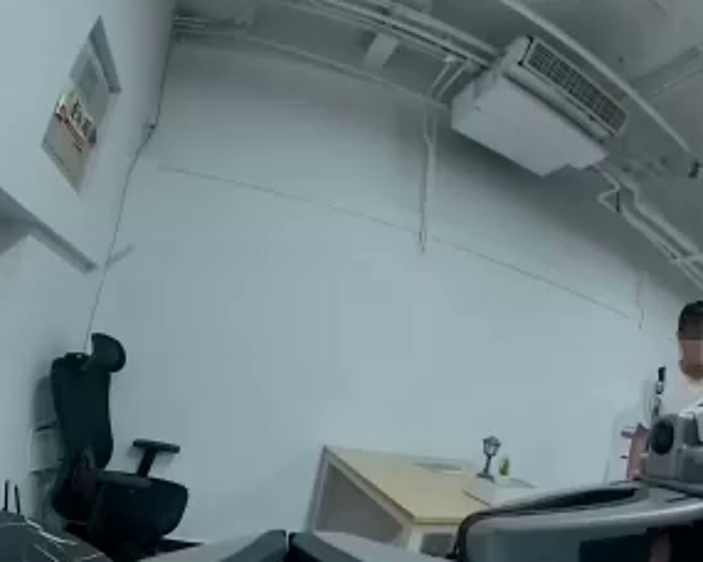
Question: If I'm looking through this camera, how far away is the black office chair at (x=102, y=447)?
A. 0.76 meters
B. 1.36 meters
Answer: B.

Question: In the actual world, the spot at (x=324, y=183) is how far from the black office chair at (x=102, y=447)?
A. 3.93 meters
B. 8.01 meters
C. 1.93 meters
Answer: C.

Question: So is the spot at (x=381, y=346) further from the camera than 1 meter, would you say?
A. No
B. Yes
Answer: B.

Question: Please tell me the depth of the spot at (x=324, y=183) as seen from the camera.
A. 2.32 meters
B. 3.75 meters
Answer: A.

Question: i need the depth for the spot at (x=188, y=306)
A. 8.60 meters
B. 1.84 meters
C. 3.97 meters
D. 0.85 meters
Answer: B.

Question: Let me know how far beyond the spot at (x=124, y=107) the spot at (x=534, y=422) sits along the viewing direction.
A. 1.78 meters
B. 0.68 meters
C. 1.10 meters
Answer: C.

